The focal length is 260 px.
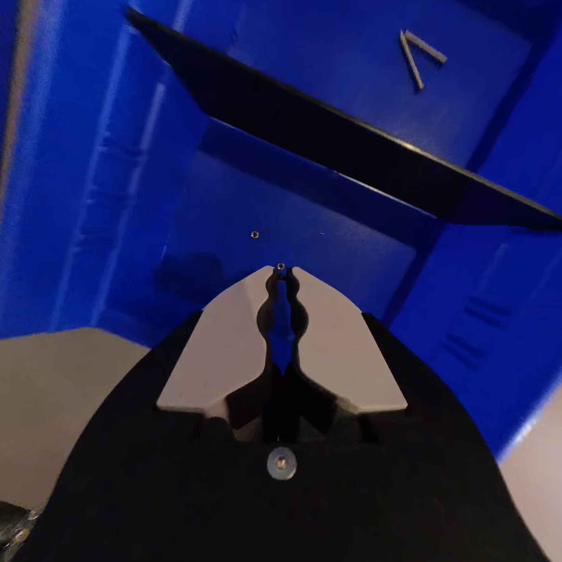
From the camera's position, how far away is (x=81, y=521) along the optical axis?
41mm

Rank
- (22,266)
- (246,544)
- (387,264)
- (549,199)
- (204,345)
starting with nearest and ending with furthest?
(246,544)
(204,345)
(22,266)
(549,199)
(387,264)

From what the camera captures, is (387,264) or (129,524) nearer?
(129,524)

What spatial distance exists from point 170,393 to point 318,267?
144mm

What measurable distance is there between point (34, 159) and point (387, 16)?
8.14 inches

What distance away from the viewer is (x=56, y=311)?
127mm

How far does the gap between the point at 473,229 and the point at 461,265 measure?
0.079 feet

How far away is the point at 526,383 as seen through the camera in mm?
101

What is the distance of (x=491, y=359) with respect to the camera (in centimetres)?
11.8

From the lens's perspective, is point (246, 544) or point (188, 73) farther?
point (188, 73)

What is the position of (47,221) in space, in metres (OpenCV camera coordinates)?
(-0.094, -0.023, 0.105)

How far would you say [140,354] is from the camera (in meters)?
0.214

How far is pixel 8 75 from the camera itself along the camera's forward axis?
17.5 centimetres

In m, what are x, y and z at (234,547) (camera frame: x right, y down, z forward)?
(-0.007, 0.042, 0.039)

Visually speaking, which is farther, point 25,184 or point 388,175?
point 388,175

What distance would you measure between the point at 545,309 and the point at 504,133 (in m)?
0.128

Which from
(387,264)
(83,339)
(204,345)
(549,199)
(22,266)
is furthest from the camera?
(83,339)

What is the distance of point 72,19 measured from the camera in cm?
8.5

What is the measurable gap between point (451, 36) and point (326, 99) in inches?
3.26

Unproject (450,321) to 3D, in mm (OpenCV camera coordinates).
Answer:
(98, 24, 148)

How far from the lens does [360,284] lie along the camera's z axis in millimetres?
194

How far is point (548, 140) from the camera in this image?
0.444 ft

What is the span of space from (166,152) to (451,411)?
17.8cm
